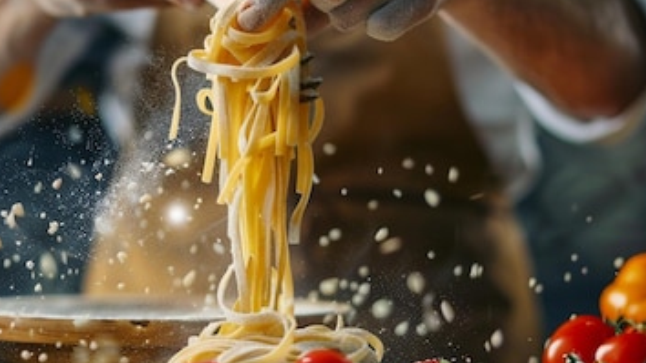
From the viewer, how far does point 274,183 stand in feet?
7.56

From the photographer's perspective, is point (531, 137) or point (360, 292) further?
point (531, 137)

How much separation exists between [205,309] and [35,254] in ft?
1.11

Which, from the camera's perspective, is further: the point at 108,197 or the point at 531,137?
the point at 531,137

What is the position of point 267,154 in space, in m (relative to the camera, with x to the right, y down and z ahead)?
(-0.08, -0.04, 2.28)

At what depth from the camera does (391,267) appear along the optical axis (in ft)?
12.0

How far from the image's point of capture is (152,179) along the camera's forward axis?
2.48 metres

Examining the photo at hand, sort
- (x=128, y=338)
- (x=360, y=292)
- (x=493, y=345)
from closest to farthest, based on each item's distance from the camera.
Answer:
(x=128, y=338), (x=360, y=292), (x=493, y=345)

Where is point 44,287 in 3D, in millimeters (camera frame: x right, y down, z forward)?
(-730, 278, 3966)

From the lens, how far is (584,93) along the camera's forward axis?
3743 millimetres

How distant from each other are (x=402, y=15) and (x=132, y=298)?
2.22ft

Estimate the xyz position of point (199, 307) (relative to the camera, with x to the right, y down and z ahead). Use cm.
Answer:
(-20, 21, 252)

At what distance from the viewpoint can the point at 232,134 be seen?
2.28 m

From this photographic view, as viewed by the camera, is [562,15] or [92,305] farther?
[562,15]

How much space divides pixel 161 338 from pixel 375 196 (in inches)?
57.7

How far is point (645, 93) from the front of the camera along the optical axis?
392 centimetres

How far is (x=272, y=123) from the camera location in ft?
7.47

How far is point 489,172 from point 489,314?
14.4 inches

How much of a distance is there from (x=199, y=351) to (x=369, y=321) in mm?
936

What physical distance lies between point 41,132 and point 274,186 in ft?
6.12

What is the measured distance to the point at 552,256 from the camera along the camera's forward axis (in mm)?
3915

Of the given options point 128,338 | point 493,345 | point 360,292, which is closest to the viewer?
point 128,338

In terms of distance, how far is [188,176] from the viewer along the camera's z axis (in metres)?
3.07
